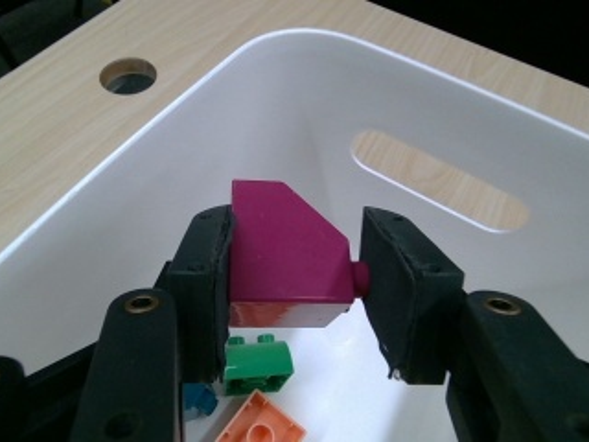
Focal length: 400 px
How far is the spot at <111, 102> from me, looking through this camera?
32.5 centimeters
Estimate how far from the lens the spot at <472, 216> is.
31.1 centimeters
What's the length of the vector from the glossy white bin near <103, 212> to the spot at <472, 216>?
27.1 centimeters
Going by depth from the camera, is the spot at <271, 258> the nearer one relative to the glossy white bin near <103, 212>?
yes
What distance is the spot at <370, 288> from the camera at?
9.7 centimeters
